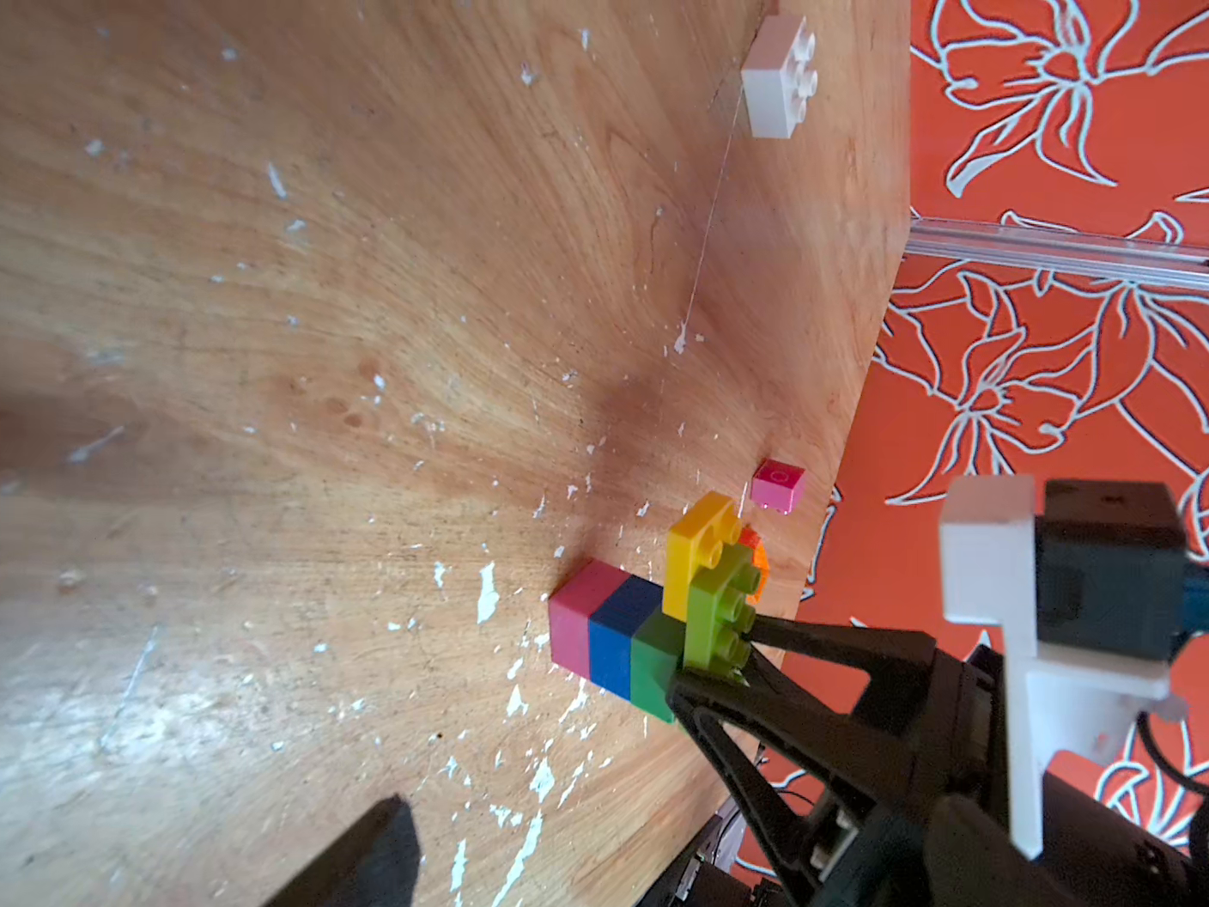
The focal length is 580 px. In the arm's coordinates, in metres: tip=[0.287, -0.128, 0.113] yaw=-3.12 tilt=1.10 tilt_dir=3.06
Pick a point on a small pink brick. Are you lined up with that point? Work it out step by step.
Small pink brick: at (588, 588)
Going straight down, the gripper lands at: (295, 625)
Error right in the picture: about 0.096 m
Error up in the picture: about -0.059 m, after correcting for the viewing angle (in raw pixels, the point is above the landing spot)
Picture right, in the arm's axes = (cos(yaw), sin(yaw)) = (cos(-3.12), sin(-3.12)) = (-1.000, -0.022)
Picture up, in the arm's axes = (-sin(yaw), cos(yaw)) = (0.022, -1.000)
Move = error right * picture right + error up * picture up = 0.096 * (-1.000, -0.022) + (-0.059) * (0.022, -1.000) = (-0.097, 0.057) m
Target = tip + move = (0.287, -0.128) + (-0.097, 0.057) = (0.190, -0.071) m
Distance to move = sqrt((-0.097)^2 + 0.057^2) = 0.113 m
Lined up (within 0.02 m)? 0.113 >= 0.02, so no
